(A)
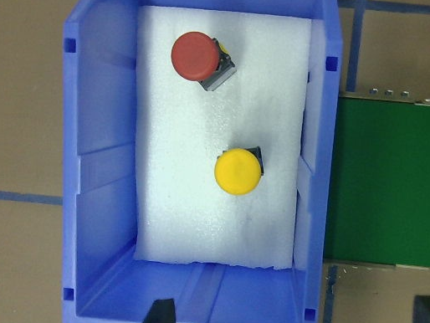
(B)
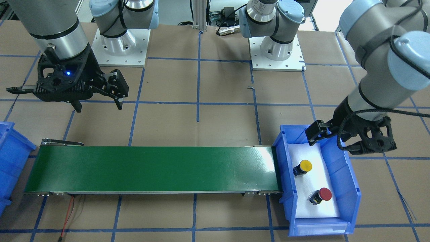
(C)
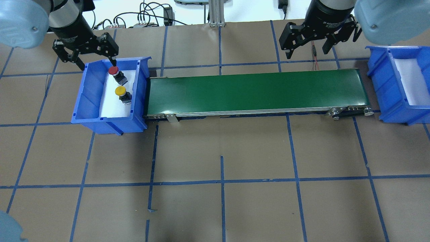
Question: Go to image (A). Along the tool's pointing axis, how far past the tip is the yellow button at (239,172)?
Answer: Around 162 millimetres

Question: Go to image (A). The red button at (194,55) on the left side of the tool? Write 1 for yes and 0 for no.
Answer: 1

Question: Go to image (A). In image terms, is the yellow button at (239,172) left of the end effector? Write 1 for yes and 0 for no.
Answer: 1

